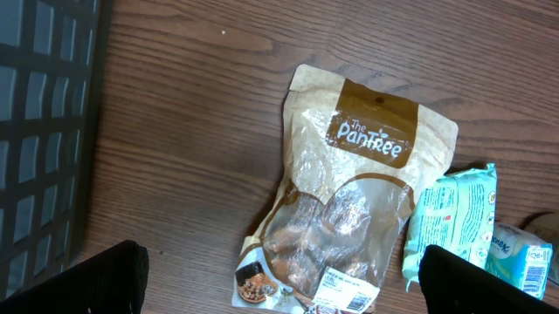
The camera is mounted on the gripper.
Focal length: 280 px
Q: Determine if the tan-and-brown snack pouch is positioned left of the end effector.
A: no
Q: Tell me how to nudge the arm so it's aiming right at the white label @ <346, 293>. (in cm)
A: right: 6 and down: 14
Q: Which way must you shift to be aligned with the teal packet @ <452, 215>: left or right?
A: right
Q: Distance the end effector must still advance to draw level with the white label @ <346, 293>? (in cm) Digits only.
A: 10
